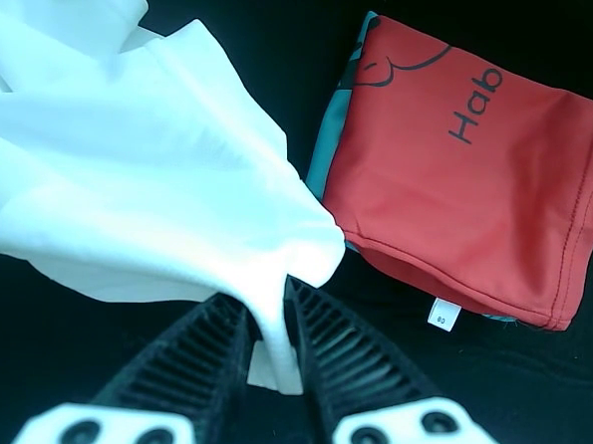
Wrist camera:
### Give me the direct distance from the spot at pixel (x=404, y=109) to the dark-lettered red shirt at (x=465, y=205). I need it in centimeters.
6.4 cm

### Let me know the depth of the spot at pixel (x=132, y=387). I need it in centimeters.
8.7 cm

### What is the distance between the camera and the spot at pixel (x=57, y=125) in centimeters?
16.8 cm

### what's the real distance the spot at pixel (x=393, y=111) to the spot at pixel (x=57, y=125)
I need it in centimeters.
16.7 cm

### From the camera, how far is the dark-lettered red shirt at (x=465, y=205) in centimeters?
25.3 cm

